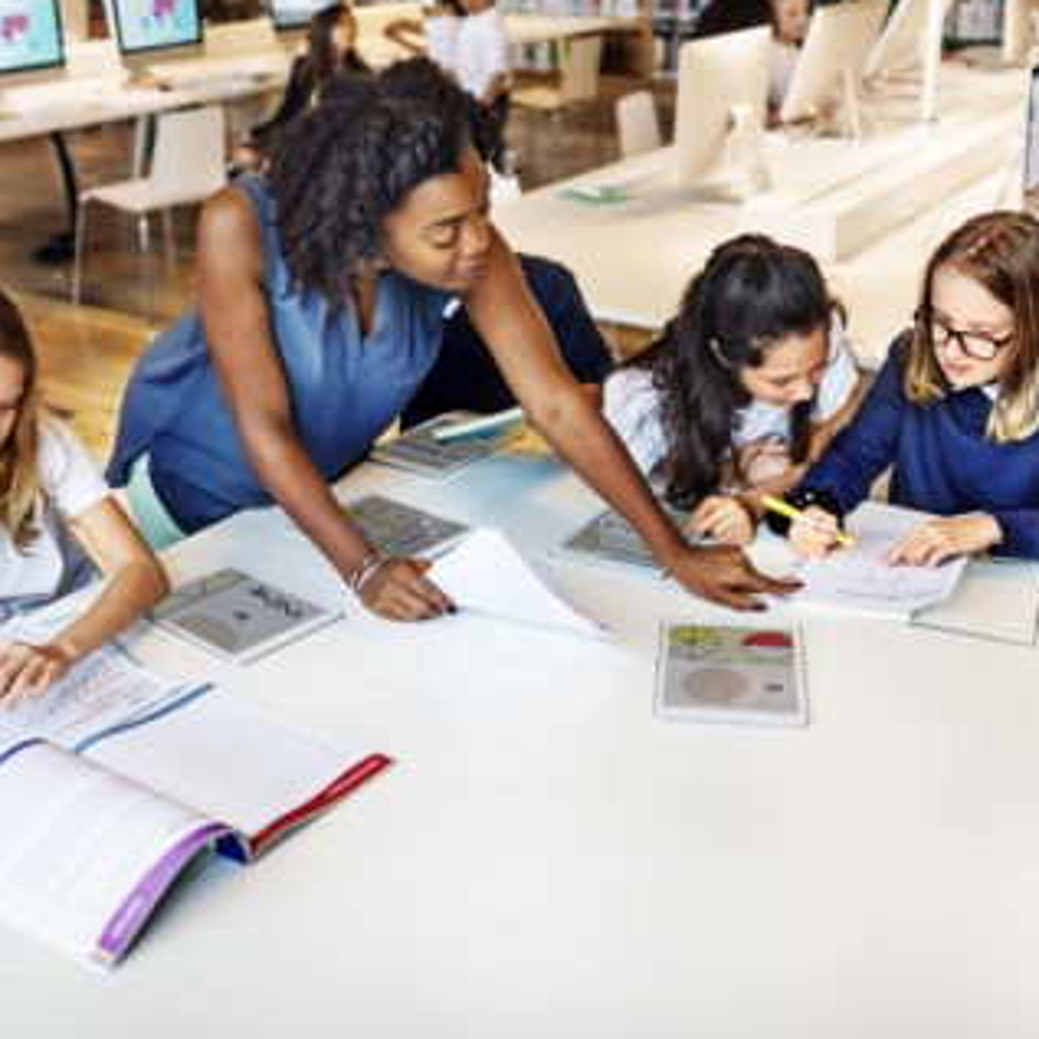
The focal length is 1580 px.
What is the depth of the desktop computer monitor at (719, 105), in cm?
384.8
